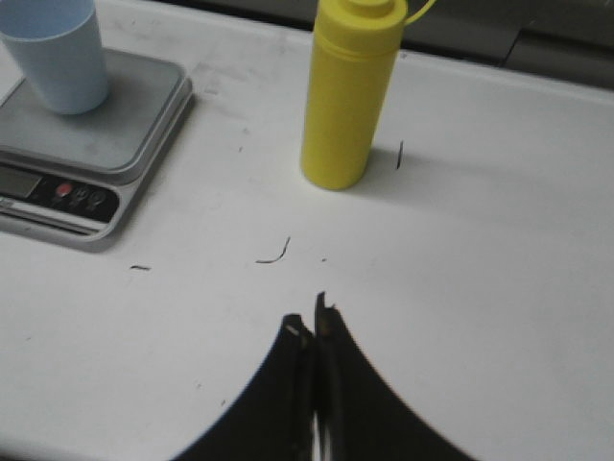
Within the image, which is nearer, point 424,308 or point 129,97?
point 424,308

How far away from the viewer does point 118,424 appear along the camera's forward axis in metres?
0.31

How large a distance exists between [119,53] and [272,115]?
6.34 inches

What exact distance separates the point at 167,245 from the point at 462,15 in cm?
39.5

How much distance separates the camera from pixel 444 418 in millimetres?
328

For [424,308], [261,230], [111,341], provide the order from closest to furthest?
[111,341] < [424,308] < [261,230]

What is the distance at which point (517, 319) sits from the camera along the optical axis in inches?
14.80

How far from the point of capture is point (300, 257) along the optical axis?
39.4 centimetres

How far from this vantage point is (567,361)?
14.10 inches

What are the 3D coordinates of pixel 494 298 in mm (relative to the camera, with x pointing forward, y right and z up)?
(386, 154, -64)

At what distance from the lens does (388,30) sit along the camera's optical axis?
305 millimetres

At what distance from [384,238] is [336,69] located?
15.4 cm

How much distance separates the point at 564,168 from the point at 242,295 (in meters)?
0.35

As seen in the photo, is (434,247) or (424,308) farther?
(434,247)

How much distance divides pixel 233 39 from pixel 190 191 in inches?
9.05

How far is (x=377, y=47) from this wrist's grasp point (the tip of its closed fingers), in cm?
24.3

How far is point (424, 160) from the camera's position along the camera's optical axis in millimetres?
471

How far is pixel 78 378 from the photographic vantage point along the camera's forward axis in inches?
12.77

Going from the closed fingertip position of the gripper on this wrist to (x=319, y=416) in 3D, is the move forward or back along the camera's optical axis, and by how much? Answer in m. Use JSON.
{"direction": "back", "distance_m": 0.021}

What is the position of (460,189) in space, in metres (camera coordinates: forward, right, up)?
(0.451, 0.148, 0.028)

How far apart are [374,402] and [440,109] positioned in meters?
0.49

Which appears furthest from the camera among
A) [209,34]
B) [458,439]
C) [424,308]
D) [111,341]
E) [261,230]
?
[209,34]

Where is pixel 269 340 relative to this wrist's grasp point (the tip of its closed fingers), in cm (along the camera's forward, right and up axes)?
(23.4, -2.9, -5.8)

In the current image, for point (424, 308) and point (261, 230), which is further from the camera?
point (261, 230)

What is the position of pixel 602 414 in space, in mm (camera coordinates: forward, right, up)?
(337, 211, -138)

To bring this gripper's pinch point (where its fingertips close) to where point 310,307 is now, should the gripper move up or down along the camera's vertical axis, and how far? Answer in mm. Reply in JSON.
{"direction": "down", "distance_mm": 37}

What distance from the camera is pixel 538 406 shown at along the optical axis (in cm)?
33.6
